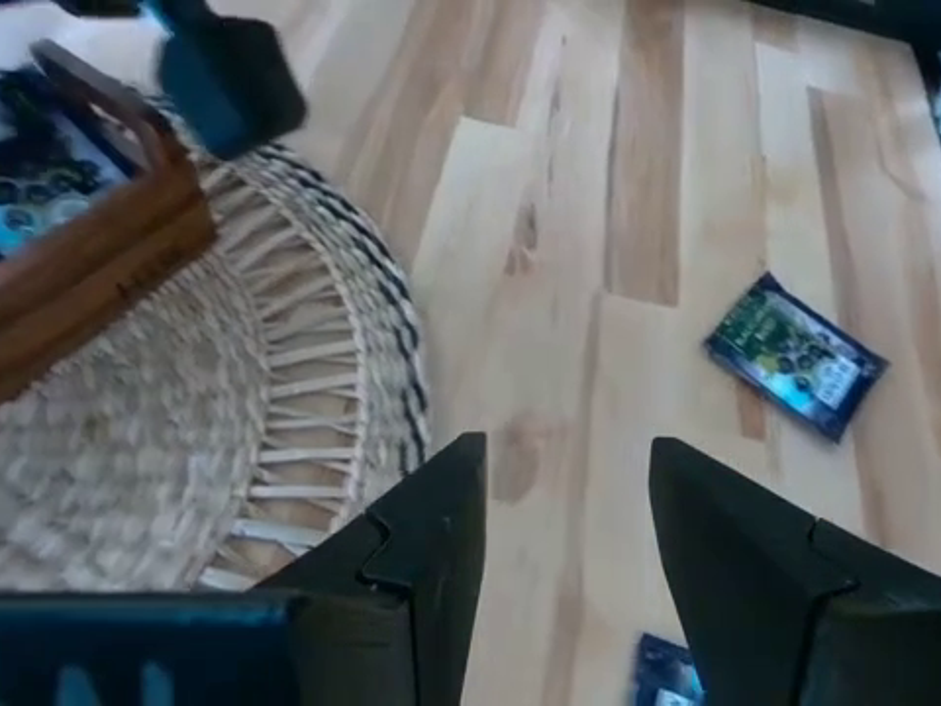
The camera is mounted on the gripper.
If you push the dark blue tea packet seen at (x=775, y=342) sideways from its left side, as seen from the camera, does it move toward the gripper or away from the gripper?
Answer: away from the gripper
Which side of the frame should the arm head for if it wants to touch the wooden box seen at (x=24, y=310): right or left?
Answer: left
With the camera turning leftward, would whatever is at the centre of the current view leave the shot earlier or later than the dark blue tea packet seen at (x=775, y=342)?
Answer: later
